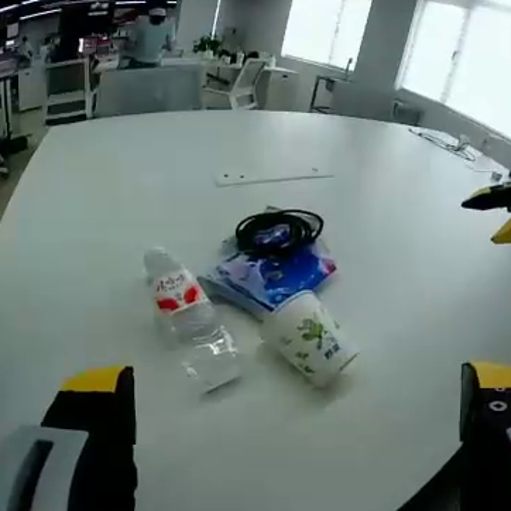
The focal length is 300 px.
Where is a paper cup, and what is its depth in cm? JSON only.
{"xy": [299, 329], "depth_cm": 26.4}
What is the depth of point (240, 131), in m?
0.863
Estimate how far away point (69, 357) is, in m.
0.223
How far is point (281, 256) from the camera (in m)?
0.381
